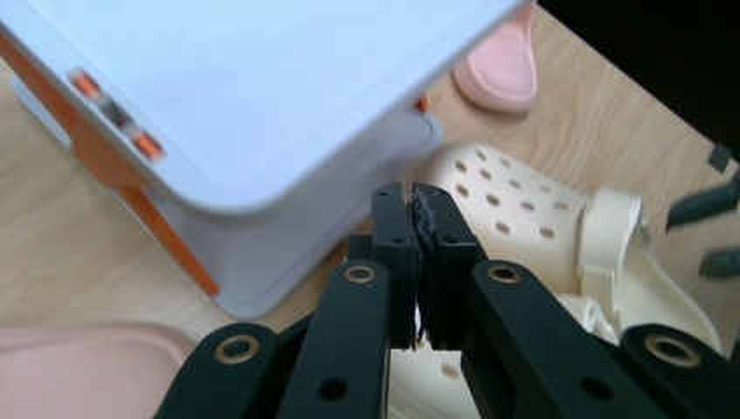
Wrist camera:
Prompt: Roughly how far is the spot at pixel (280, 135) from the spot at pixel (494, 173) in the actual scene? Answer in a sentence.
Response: My estimate is 19.2 cm.

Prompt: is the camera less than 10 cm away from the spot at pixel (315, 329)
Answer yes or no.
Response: yes

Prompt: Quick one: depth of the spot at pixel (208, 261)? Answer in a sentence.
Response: It's 25.2 cm away.

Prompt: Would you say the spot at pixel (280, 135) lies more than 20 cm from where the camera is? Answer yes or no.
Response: no

